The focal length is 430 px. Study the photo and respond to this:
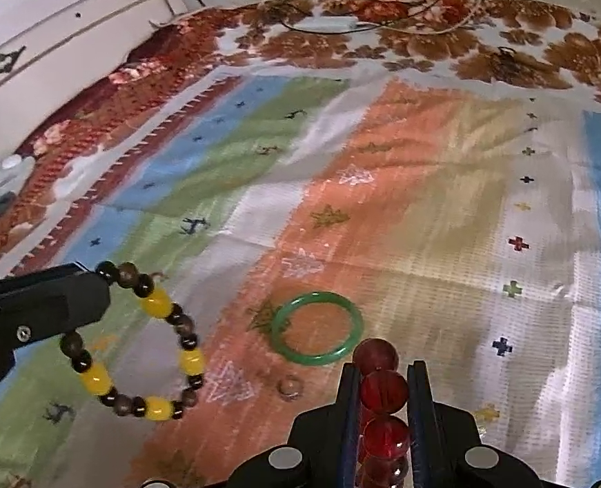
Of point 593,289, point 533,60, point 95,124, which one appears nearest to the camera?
point 593,289

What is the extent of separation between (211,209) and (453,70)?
0.49 meters

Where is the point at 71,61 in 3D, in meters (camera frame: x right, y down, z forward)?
(-0.614, -0.470, 0.910)

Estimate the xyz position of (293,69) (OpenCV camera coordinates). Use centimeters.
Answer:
(-2.5, -33.4, 76.9)

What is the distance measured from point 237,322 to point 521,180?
1.094ft

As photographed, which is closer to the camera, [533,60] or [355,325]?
[355,325]

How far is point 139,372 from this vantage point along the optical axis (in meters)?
0.33

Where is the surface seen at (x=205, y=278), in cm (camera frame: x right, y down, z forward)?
(-9.3, 3.2, 40.3)

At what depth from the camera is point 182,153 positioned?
603mm

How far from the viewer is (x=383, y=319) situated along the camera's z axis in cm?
33.2

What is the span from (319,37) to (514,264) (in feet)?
2.37

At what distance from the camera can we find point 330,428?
0.285 ft

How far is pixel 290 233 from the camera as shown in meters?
0.43

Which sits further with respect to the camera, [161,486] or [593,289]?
[593,289]

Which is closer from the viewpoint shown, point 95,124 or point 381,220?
point 381,220

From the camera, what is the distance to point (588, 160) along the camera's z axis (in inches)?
17.06

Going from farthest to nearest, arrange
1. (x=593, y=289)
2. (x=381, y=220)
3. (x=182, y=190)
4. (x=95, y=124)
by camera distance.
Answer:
1. (x=95, y=124)
2. (x=182, y=190)
3. (x=381, y=220)
4. (x=593, y=289)

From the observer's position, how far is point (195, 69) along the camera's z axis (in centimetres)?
86.5

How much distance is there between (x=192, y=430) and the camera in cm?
28.9

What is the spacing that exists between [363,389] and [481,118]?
52.4 cm

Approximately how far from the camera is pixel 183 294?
0.39 meters

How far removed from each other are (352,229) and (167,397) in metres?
0.23

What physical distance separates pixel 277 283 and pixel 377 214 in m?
0.13
